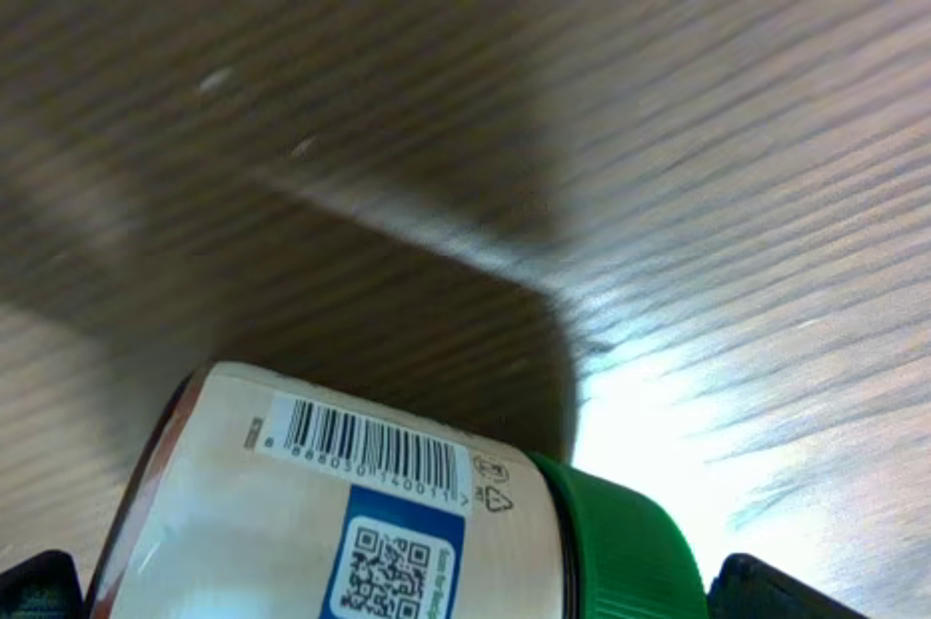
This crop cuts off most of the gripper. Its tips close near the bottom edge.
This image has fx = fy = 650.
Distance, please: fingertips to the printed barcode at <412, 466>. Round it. 2 centimeters
